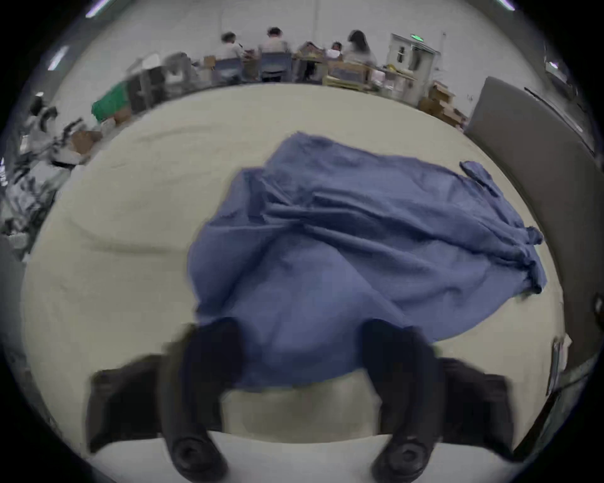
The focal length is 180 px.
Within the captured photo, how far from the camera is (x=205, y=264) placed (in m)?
0.139

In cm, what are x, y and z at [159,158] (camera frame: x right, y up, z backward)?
(-25.7, 15.2, -23.1)

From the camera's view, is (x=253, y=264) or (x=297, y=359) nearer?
(x=297, y=359)

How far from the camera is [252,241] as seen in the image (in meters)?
0.156

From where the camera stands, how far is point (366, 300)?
0.133 m

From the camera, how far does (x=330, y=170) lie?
206 millimetres

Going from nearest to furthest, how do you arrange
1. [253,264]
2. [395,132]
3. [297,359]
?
[297,359]
[253,264]
[395,132]

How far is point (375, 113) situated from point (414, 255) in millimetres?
511

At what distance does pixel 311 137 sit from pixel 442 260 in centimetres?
22.7

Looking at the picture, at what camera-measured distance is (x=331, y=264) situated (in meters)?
0.151

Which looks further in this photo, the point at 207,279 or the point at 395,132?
the point at 395,132

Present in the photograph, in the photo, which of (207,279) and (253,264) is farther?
(253,264)

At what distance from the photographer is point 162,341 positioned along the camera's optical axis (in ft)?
0.304

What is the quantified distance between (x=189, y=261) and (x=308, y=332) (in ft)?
0.368

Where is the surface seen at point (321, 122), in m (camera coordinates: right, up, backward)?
(0.040, 0.251, -0.319)

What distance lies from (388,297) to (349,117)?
1.369 ft

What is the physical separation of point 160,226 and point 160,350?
122mm

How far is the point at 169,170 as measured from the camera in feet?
0.678

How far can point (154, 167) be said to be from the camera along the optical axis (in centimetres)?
21.4

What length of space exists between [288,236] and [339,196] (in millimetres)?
69

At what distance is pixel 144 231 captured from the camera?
0.474 ft

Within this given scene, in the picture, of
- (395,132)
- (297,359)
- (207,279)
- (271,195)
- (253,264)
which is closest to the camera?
(297,359)

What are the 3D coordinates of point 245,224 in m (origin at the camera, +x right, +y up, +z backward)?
(-0.054, 0.017, -0.165)
